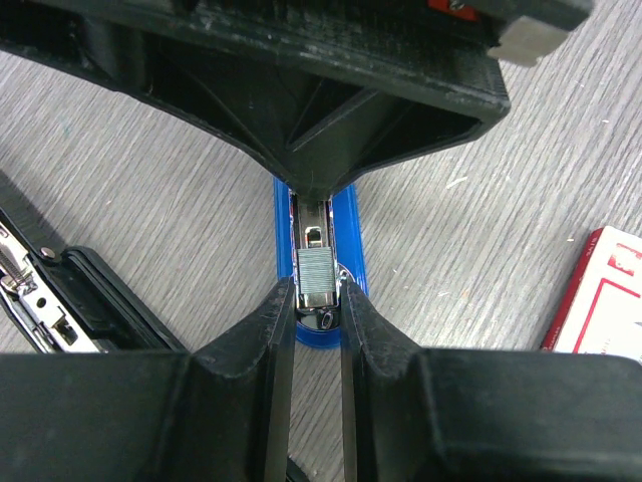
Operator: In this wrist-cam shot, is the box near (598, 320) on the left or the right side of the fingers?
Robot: Aligning the TCP with the box near (598, 320) requires a shift to the right.
